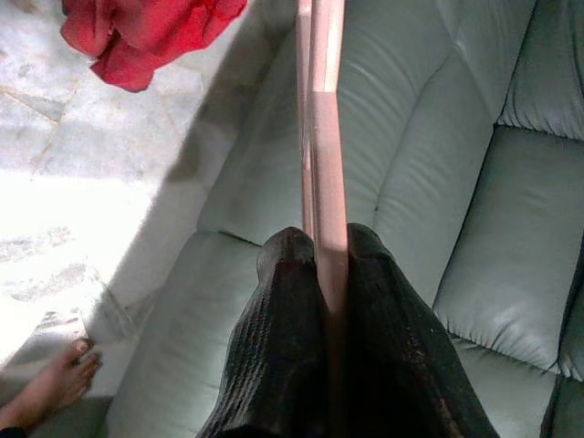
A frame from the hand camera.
depth check: pixel (44, 365) vs pixel (569, 67), which is farther
Reply in plain English.
Pixel (569, 67).
What distance is there between pixel (155, 184) and pixel (44, 365)? Use m. Reply in plain English.
Approximately 0.421m.
what depth is pixel (533, 112) at
Use m. Reply in plain English.
Roughly 0.871m.
Along the viewing direction, how far away is pixel (155, 184)? Use m. Reply in plain English.
It's roughly 0.810m from the lens.
I want to know how far pixel (531, 120) is from the camera. Use m. Reply in plain English.
Maybe 0.874m.
Taking depth into account, what's the distance between pixel (102, 369) and pixel (533, 112)? Use m. Reply in plain English.
About 1.144m apart.
